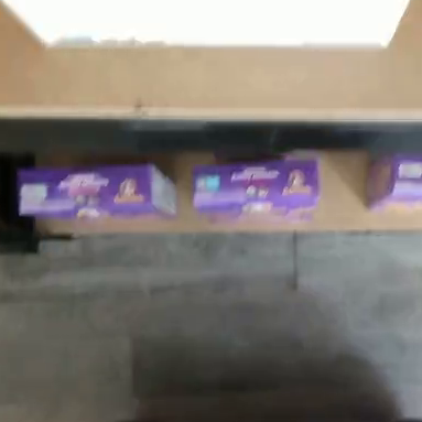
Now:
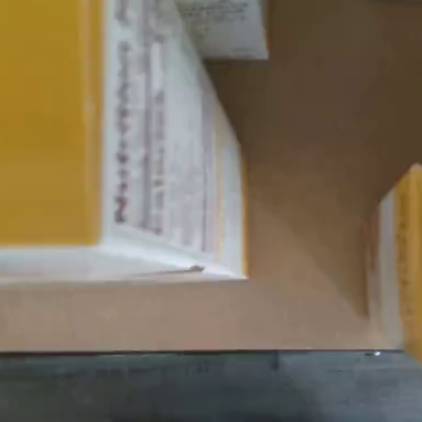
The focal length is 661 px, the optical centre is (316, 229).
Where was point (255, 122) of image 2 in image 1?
out of view
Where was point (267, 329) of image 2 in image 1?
[406, 99]
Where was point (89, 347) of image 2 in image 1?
[234, 113]
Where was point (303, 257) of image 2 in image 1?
out of view
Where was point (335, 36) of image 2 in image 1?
out of view
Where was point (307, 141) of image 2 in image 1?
out of view
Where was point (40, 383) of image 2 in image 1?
[57, 304]
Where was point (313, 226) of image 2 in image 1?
out of view
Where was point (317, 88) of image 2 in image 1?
out of view
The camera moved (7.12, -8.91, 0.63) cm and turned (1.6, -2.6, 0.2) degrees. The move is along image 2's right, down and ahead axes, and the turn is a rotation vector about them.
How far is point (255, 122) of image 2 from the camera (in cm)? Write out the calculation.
Same point in image 1: out of view, so can't triangulate
Depth by eye: about 28.1 cm
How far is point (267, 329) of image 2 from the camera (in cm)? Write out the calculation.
Same point in image 1: (406, 99)
Lens distortion: small
Corrected for the turn = (406, 99) rotated by (-1.6, 2.6, -0.2) degrees = (436, 117)
Disparity in y = 117 - 329 = -212 px
Pixels from centre = 117 - 229 = -112 px
Depth = (focal length * move down - pixels from centre * move ahead) / disparity = (661 * (-8.91) - (-112) * 0.63) / (-212) = (-5889.51 - (-70.56)) / (-212) = -5818.95 / (-212) = 27.4 cm
